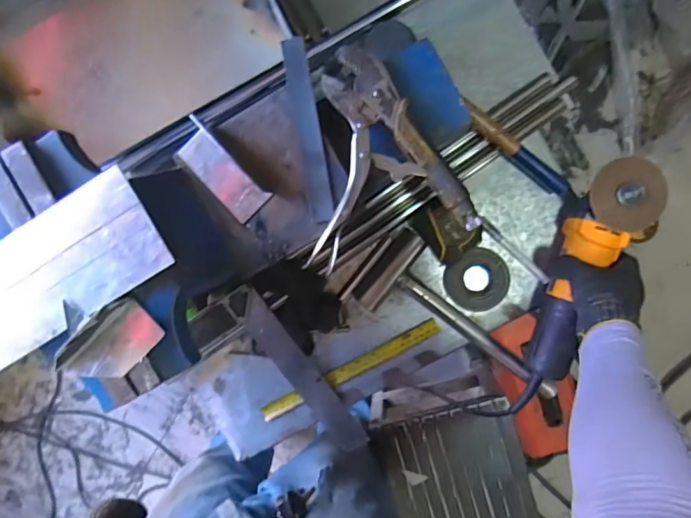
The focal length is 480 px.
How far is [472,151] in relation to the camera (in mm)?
641

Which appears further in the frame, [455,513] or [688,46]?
[688,46]

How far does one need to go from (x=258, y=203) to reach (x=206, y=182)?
0.059 meters

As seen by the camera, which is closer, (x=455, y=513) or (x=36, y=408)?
(x=455, y=513)

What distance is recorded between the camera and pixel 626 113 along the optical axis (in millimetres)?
1108

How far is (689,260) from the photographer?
1.131m

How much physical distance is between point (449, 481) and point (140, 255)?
2.226 feet

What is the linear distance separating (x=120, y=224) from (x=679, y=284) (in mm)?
1238

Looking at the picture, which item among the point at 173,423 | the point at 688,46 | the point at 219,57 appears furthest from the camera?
the point at 173,423

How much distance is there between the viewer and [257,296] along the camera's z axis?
65.4cm

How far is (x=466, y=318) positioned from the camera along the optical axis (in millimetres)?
654

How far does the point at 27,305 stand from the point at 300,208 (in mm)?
273

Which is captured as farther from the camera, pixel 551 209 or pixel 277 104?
pixel 551 209

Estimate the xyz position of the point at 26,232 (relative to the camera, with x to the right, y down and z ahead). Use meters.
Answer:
(-0.291, -0.024, 0.438)

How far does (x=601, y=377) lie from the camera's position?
1.429ft

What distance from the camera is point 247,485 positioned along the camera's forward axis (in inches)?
28.04

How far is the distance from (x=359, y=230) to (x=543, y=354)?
289mm

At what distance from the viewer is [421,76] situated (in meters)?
0.497

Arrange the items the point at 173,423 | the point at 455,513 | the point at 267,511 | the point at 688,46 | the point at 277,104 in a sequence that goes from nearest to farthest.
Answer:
the point at 277,104, the point at 267,511, the point at 455,513, the point at 688,46, the point at 173,423

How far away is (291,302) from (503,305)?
0.966ft

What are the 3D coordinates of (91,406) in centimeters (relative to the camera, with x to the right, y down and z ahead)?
(-67.7, 39.4, 127.9)

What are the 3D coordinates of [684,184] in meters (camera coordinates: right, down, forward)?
(0.767, -0.170, 1.085)

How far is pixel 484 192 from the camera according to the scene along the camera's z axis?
0.654m
